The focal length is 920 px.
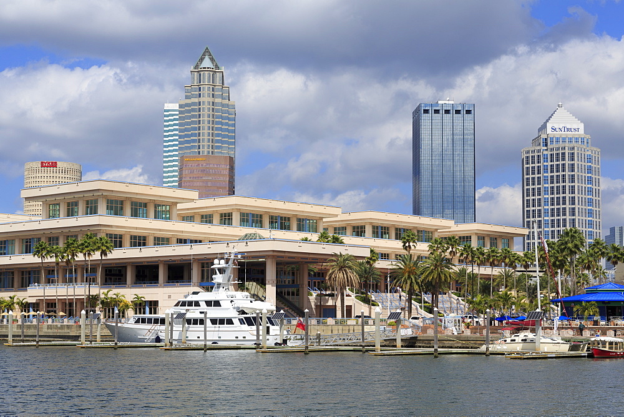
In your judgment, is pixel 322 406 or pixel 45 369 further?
pixel 45 369

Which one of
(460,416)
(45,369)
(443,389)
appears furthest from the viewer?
(45,369)

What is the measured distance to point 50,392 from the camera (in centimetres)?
6097

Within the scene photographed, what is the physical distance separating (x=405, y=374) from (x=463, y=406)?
17.1 metres

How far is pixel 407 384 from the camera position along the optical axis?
218 ft

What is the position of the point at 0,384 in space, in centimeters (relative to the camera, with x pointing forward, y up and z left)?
(6619, -1270, 2249)

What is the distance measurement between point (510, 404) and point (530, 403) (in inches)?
54.8

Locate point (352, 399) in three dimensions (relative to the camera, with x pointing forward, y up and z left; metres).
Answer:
(58.25, -12.17, -2.56)

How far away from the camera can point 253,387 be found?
2530 inches

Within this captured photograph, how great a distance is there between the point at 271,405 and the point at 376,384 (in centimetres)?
1276

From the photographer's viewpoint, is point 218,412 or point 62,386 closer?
point 218,412

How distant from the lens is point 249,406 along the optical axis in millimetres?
55500

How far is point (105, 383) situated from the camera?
66125mm

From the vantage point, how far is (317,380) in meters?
67.9

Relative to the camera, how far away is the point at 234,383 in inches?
2613

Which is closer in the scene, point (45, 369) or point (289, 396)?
point (289, 396)

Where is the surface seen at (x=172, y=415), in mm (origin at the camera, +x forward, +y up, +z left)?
(51719, -11689, 7881)

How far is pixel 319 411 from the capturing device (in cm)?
5356

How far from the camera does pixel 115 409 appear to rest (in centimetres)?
5369

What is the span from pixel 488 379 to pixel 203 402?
23.5m

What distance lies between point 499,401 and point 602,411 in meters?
6.56

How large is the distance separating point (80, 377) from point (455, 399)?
2898 centimetres

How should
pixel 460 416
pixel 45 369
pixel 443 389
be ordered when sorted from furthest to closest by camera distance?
pixel 45 369
pixel 443 389
pixel 460 416
